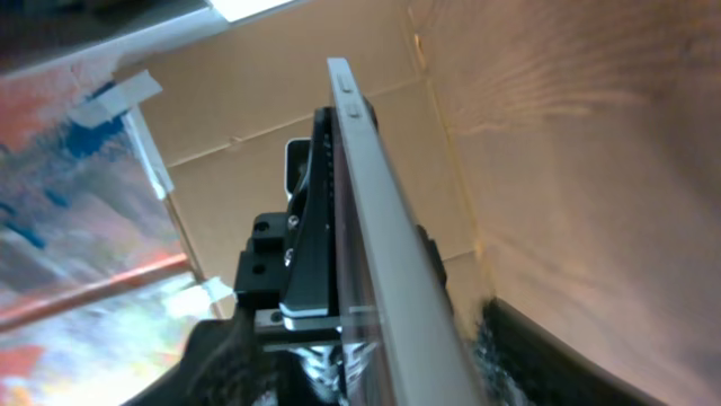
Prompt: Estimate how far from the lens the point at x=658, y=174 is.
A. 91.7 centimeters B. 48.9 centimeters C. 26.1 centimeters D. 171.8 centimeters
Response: C

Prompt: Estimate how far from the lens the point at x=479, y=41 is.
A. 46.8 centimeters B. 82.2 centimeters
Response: A

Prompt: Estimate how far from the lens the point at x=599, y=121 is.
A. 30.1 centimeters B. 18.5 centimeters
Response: A

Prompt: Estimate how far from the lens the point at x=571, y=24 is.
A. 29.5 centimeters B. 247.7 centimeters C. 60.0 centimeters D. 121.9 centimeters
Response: A

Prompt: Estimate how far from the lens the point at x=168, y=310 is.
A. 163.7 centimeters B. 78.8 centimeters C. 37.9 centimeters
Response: B

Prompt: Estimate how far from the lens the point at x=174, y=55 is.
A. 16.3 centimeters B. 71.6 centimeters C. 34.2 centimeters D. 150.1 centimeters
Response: B

